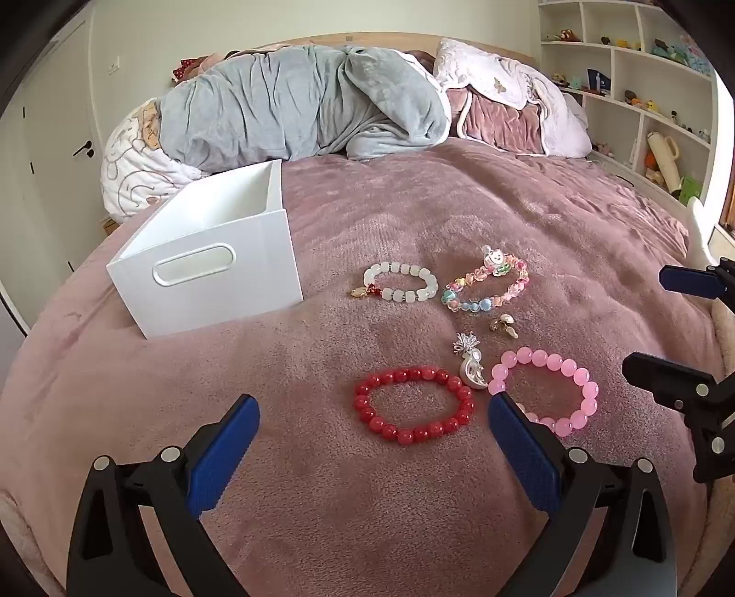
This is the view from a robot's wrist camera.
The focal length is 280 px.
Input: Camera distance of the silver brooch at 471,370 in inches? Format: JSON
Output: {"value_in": 7.3}
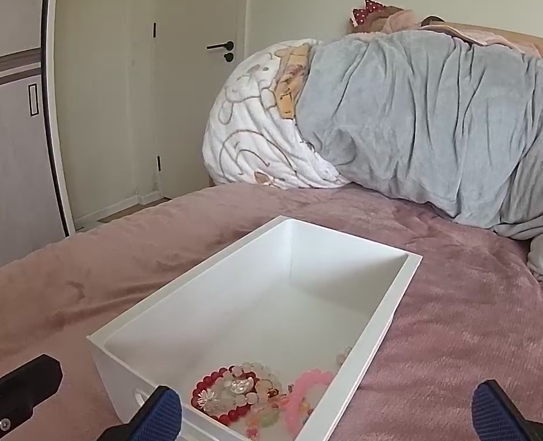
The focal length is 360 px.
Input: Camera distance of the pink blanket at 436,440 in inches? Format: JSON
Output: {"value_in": 9.0}
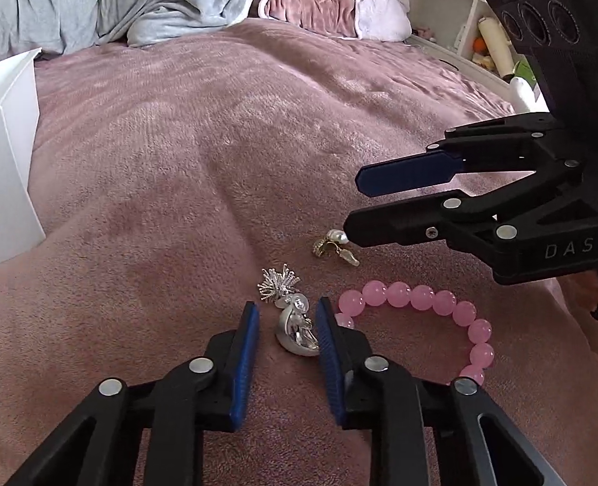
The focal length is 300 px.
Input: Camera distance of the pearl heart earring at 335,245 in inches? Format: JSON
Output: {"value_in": 6.1}
